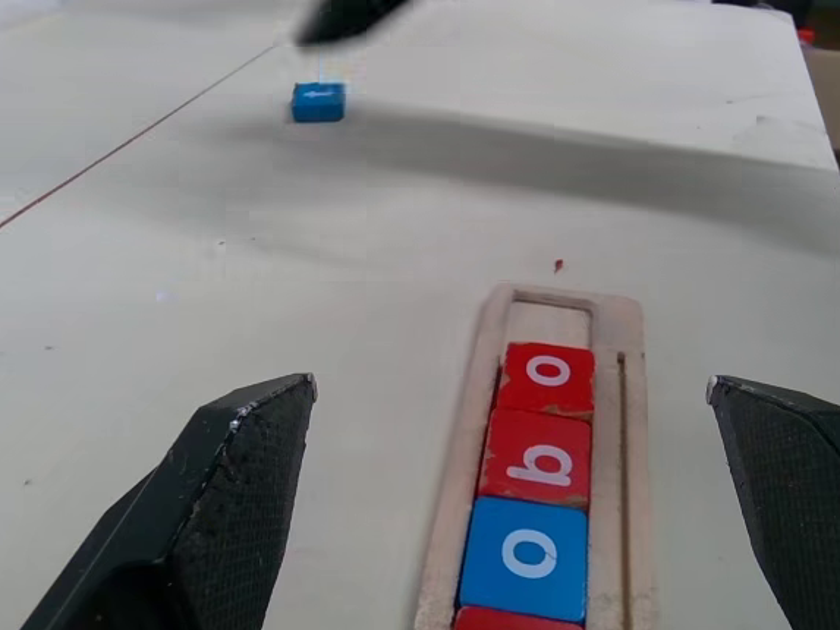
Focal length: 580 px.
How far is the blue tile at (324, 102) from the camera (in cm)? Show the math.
Real span ≈ 3.2 cm
Edge pixels: (290, 102), (345, 102)
Span in pixels = 345 - 290 = 55 px
Depth = focal length × real span / span in pixels = 580 × 3.2 / 55 = 33.7 cm
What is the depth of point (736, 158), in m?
0.329
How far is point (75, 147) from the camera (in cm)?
31.4
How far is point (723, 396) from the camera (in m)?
0.098
